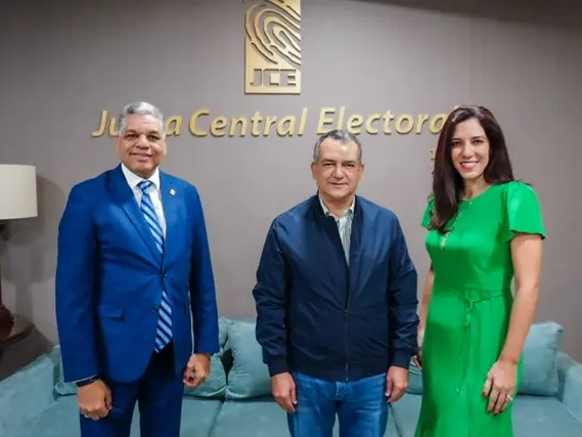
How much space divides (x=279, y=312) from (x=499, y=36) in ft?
6.73

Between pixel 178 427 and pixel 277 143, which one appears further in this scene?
pixel 277 143

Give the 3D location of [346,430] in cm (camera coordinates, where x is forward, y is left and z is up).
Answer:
(156, -17, -64)

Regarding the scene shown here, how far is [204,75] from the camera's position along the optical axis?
2.74 m

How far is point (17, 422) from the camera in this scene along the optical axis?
2.19 m

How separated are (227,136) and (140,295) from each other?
4.76 ft

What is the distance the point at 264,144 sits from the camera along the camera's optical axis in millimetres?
2772

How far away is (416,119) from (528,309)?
5.07 ft

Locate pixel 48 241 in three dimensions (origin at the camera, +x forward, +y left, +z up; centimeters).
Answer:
(285, 131, -12)

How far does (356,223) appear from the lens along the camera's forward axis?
1516mm

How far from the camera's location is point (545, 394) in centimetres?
247

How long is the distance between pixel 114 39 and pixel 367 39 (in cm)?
133

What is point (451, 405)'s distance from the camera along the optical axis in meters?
1.50

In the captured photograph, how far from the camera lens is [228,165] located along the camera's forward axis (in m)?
2.78

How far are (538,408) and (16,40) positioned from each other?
3.17 meters

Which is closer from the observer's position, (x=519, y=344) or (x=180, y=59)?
(x=519, y=344)

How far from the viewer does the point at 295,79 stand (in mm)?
2727

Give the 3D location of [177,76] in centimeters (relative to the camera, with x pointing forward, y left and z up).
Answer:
(275, 60, 75)

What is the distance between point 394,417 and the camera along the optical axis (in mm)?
2325

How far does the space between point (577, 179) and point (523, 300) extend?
5.49ft

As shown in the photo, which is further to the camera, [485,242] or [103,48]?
[103,48]
